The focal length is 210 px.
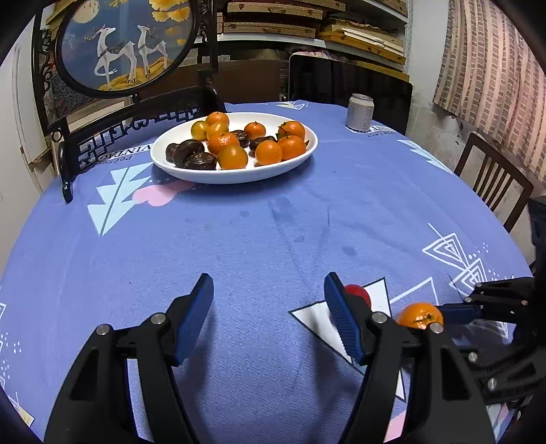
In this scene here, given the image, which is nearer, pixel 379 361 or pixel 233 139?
pixel 379 361

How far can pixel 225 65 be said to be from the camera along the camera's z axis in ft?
2.875

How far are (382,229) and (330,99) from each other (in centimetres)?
112.2

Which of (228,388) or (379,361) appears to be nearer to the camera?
(379,361)

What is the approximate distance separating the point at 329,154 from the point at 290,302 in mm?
272

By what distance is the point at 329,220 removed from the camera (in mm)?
217

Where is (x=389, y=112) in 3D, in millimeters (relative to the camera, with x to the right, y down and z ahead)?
(832, -773, 1143)

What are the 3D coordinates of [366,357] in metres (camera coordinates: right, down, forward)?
(0.035, 0.048, 0.059)

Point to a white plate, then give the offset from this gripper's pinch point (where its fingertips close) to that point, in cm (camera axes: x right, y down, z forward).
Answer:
[205, 176], offset (-6.9, -8.4, 8.1)

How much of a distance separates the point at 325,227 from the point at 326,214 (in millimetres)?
20

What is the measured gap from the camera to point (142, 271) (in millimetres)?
159

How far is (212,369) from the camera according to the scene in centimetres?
11.0

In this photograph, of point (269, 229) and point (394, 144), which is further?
point (394, 144)

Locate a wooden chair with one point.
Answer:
(491, 184)

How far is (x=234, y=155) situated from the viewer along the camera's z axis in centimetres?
23.7

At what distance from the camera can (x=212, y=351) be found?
0.391 ft

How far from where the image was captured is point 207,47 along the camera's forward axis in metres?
0.816

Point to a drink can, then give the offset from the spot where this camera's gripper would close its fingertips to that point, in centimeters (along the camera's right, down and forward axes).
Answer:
[359, 112], offset (21.2, -29.9, 28.7)

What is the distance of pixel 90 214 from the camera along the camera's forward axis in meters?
0.203

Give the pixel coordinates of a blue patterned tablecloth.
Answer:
(273, 232)

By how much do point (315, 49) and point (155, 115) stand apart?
1150 mm
